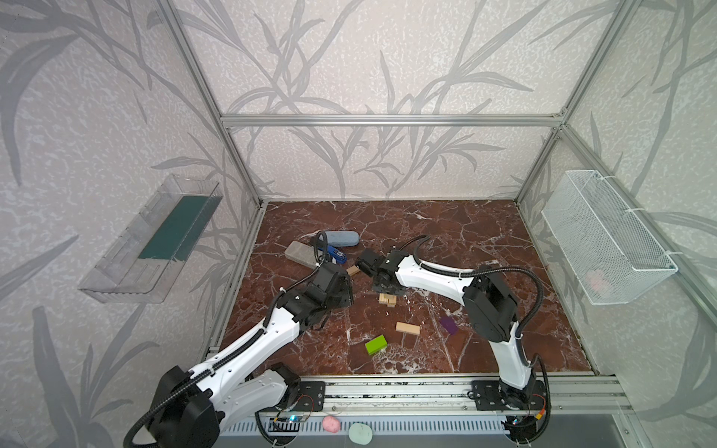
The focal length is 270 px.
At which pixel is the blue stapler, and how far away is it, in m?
(318, 243), 1.039 m
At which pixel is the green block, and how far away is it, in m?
(378, 344), 0.826 m
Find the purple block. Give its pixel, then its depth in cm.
(452, 326), 87.9 cm
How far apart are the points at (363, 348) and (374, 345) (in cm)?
3.6
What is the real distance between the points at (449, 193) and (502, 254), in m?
0.366
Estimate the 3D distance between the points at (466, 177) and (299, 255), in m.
0.775
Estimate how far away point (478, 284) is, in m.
0.559
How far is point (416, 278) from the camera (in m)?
0.615
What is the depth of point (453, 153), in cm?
111.1
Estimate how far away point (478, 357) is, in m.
0.826
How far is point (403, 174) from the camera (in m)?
1.189
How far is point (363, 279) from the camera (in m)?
0.988
